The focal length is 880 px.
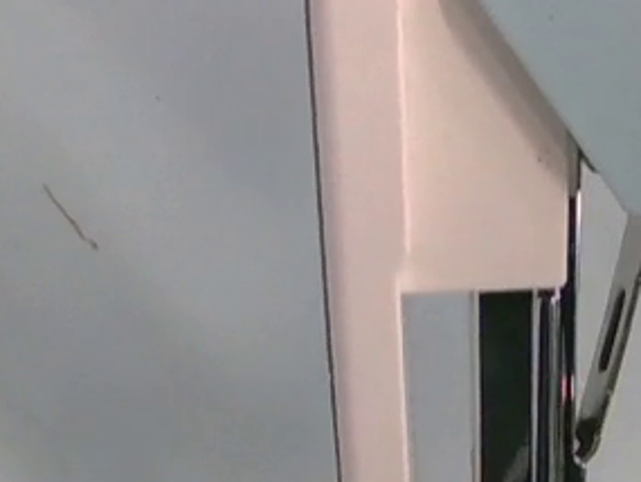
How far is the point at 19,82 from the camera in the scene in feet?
0.81

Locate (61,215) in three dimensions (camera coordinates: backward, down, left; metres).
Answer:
(-0.243, -0.006, 0.068)

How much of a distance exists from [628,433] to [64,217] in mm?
166

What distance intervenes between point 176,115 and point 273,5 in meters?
0.04

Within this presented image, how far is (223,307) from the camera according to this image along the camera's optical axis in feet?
0.79

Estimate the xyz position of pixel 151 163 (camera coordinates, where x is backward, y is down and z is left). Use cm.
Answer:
(-24.4, -2.0, 4.5)

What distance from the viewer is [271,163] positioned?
0.24m

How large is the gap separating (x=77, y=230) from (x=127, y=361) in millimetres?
37

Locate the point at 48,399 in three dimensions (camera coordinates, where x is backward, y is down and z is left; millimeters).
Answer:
(-240, 43, 72)

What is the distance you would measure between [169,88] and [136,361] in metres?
0.07

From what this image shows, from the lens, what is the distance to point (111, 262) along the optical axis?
24.2 centimetres

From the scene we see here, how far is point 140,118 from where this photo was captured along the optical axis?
245 millimetres

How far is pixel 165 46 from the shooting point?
0.25 meters

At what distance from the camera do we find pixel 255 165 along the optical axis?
244 mm

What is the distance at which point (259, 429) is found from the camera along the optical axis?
0.785 ft

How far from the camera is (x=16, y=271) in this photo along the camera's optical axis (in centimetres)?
24.3
